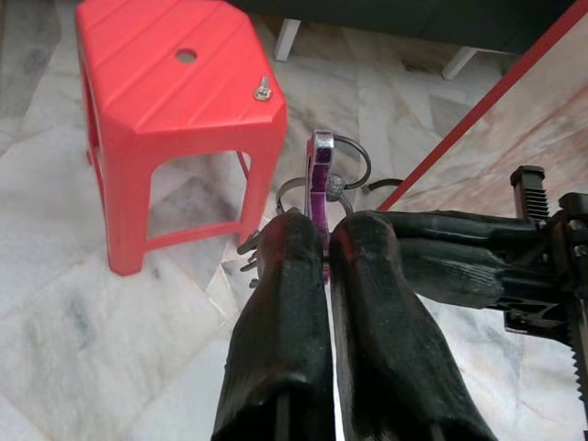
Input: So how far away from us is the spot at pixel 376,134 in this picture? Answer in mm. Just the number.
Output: 1247
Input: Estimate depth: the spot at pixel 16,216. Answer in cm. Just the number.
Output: 79.4
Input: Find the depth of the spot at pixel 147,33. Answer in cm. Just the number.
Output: 54.4
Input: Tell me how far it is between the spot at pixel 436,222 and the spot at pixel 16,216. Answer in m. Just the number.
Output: 0.928
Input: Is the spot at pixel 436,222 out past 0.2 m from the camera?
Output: no
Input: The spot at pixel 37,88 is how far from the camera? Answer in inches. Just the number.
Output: 36.7
